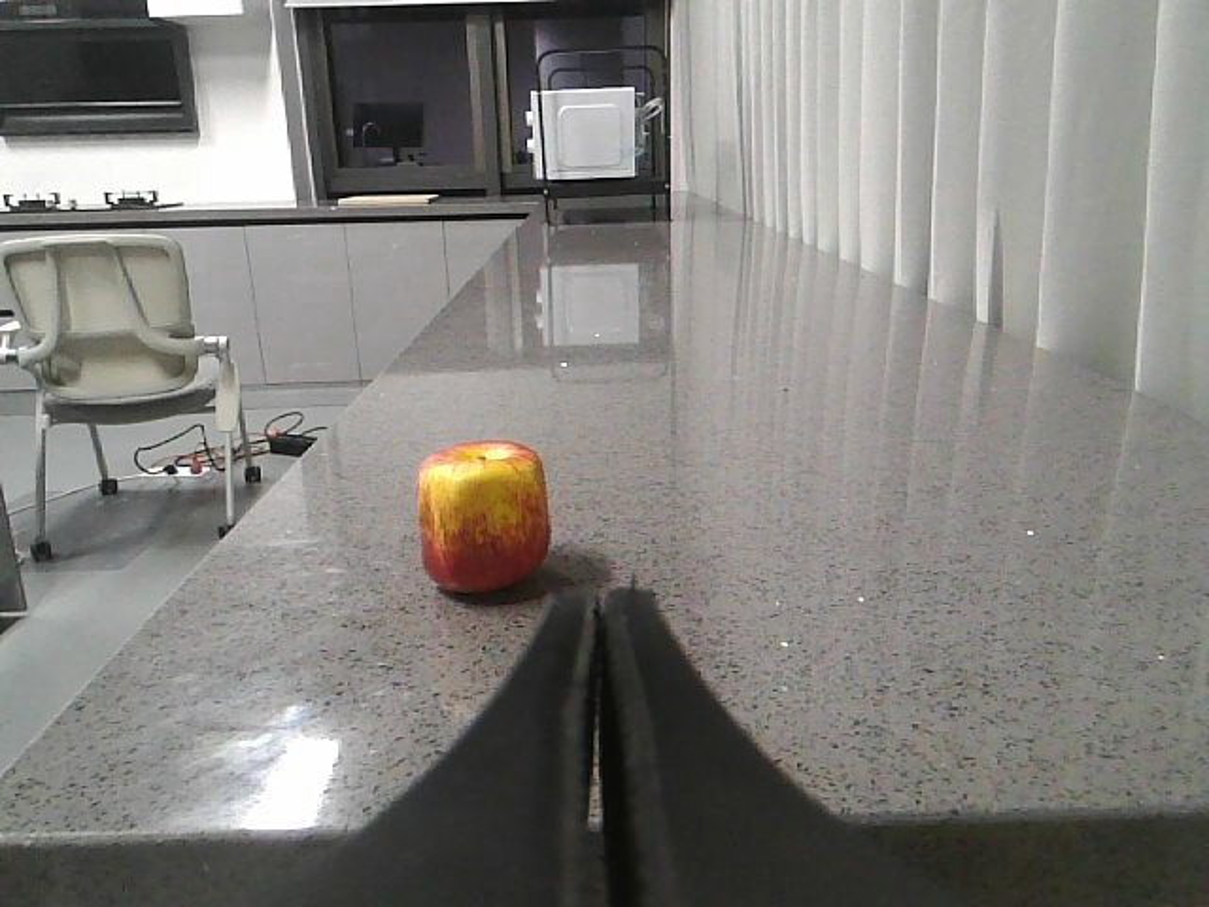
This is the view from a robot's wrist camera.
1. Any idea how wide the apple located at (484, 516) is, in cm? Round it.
6 cm
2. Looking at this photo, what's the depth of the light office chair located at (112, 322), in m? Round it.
2.51 m
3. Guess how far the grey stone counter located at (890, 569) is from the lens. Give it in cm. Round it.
47 cm
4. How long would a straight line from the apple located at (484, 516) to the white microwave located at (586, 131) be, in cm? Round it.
249 cm
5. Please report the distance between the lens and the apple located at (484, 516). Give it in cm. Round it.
43 cm
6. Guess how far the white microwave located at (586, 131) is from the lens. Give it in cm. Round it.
275 cm
